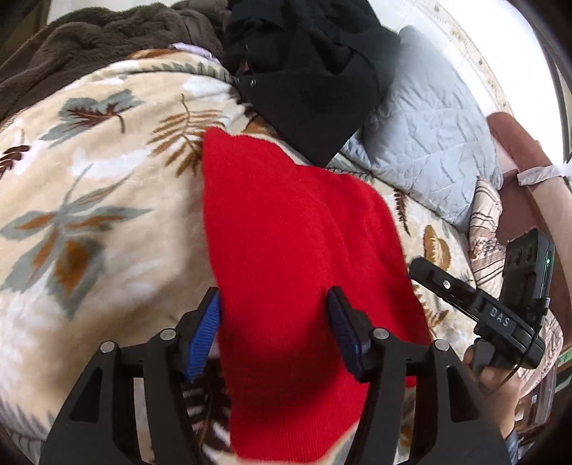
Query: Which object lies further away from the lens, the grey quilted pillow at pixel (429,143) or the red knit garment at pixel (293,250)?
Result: the grey quilted pillow
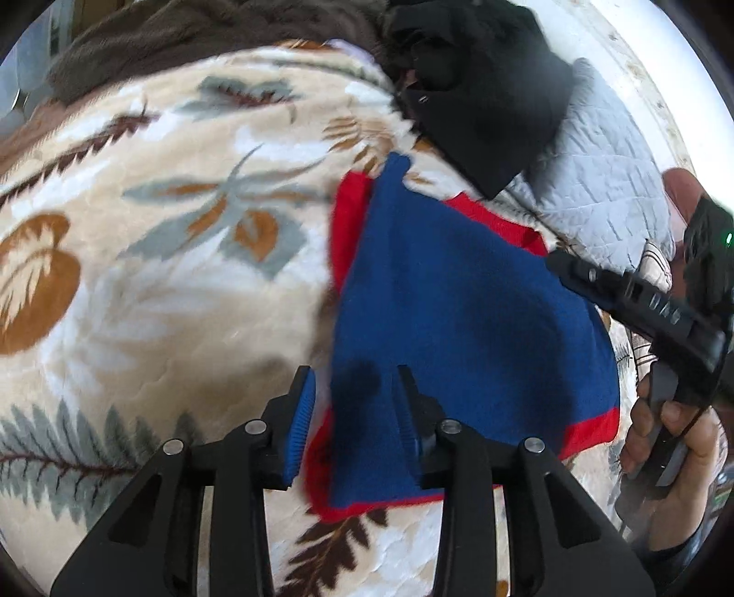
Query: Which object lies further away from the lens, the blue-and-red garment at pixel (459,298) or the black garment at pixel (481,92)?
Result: the black garment
